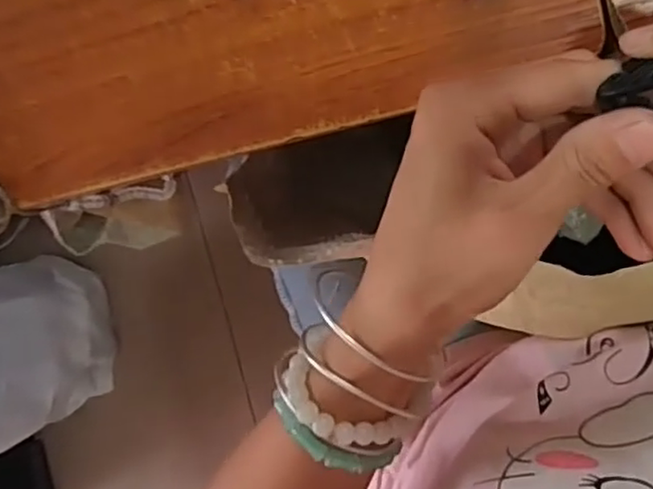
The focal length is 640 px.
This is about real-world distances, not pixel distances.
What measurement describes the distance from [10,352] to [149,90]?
0.74 meters

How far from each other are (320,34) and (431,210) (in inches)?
5.58

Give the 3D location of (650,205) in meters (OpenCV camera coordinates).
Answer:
(0.102, -0.012, 0.190)

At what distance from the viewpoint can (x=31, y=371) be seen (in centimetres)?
97.2

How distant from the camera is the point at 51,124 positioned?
0.34 m

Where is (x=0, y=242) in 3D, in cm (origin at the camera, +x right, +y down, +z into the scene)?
(-49.5, -1.1, 110.6)

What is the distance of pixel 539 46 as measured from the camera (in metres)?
0.27

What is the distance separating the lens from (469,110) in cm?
18.3

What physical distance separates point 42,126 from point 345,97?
0.497 ft

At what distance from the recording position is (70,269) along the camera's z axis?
3.453 feet

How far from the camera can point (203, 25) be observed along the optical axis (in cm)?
31.2

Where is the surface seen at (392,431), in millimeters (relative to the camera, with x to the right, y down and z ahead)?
(26, 67, 243)

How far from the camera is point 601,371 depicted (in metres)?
0.29

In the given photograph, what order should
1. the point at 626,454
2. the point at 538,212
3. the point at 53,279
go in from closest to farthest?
1. the point at 538,212
2. the point at 626,454
3. the point at 53,279

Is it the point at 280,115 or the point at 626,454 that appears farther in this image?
the point at 280,115

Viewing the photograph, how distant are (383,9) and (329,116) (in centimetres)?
5.7

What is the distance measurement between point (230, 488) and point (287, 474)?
0.02 metres

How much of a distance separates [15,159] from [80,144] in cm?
3.9

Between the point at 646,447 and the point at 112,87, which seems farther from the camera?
the point at 112,87

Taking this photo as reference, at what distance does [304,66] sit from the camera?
0.30m

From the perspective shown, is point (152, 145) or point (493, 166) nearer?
point (493, 166)

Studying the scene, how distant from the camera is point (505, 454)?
0.27 m

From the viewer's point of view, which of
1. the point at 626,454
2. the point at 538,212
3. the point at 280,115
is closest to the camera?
the point at 538,212
